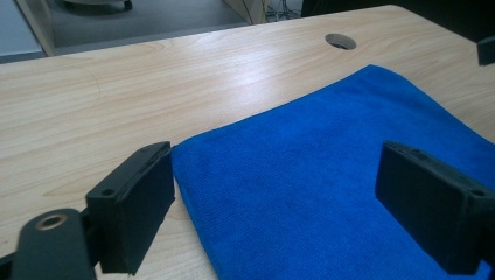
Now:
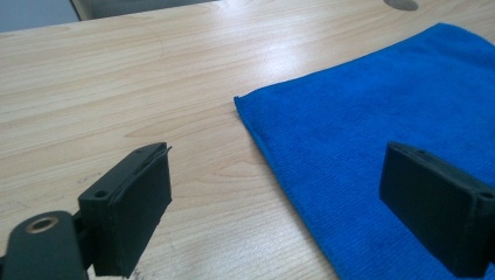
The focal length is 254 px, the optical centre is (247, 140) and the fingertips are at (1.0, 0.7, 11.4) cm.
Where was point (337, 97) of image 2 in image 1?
[270, 142]
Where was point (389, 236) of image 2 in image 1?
out of view
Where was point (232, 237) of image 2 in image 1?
out of view
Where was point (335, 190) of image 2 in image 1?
[258, 245]
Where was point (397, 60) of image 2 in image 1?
[331, 101]
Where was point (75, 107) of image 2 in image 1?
out of view
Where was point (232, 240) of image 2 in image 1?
out of view
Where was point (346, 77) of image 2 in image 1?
[281, 121]
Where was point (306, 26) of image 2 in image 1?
[249, 65]
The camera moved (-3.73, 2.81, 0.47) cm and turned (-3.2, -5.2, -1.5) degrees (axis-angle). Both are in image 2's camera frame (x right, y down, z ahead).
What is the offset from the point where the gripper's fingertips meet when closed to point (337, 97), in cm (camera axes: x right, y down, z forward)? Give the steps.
Match in image 1: (270, 142)
Lens distortion: small
Without the rotation = (270, 142) rotated by (3.2, 5.2, 1.5) degrees = (294, 129)
Disparity in x = 294 − 337 = -43 px
Pixels from centre = 294 − 247 = 47 px
Depth = (focal length × move right − pixels from centre × move ahead) / disparity = (254 × (-3.73) − 47 × 0.47) / (-43) = (-947.42 − 22.09) / (-43) = -969.51 / (-43) = 22.5 cm
Right of the camera = (x − centre x) × depth / focal length = (337 − 247) × 22.5 / 254 = 8.0 cm
Down from the camera = (y − centre y) × depth / focal length = (97 − 140) × 22.5 / 254 = -3.8 cm
From the fingertips = (right, down, depth) − fingertips = (8.0, -3.8, 22.5) − (1.0, 0.7, 11.4) = (7.0, -4.5, 11.1) cm
Between the fingers? no
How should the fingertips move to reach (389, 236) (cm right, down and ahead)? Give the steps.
Match in image 1: out of view, so can't triangulate
Depth by eye ≈ 14.9 cm
Right of the camera = (x − centre x) × depth / focal length = (389 − 247) × 14.9 / 254 = 8.3 cm
Down from the camera = (y − centre y) × depth / focal length = (236 − 140) × 14.9 / 254 = 5.6 cm
From the fingertips = (right, down, depth) − fingertips = (8.3, 5.6, 14.9) − (1.0, 0.7, 11.4) = (7.3, 4.9, 3.5) cm
Between the fingers? no
